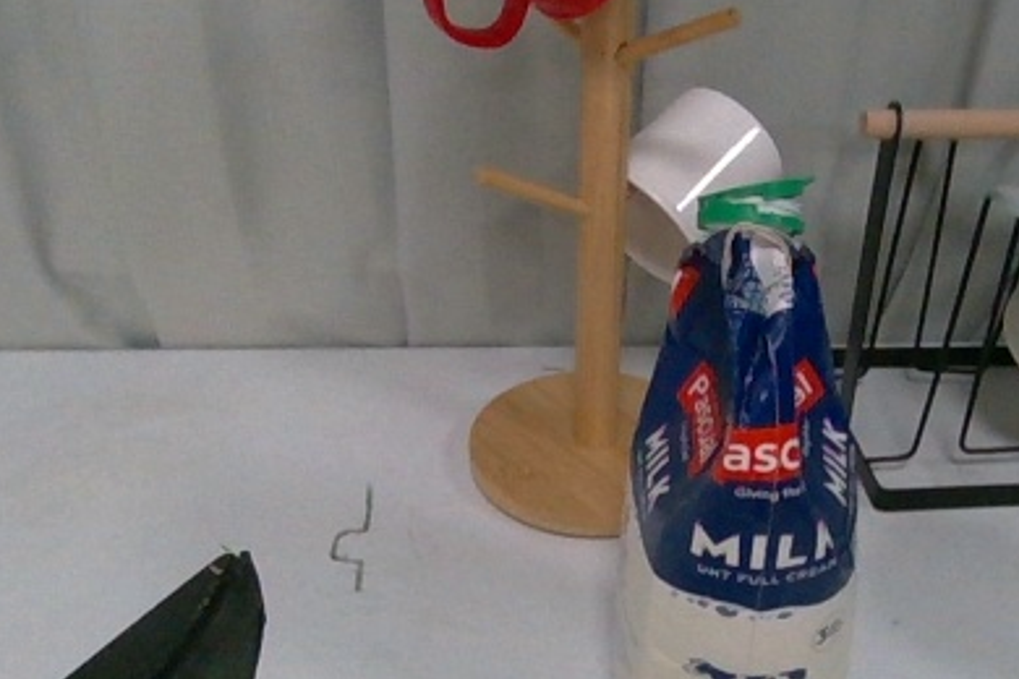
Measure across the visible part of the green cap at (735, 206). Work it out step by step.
Real size ≈ 2.9 cm
Opposite edges: (698, 206), (800, 206)
Apparent size = 800 - 698 = 102 px
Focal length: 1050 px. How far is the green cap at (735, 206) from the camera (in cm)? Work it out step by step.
Distance = focal length * real size / apparent size = 1050 * 2.9 / 102 = 29.9 cm
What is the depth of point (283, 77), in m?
0.510
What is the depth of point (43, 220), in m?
0.555
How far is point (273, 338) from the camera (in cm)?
61.4
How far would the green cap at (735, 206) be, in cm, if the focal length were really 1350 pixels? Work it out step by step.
Distance = focal length * real size / apparent size = 1350 * 2.9 / 102 = 38.4 cm
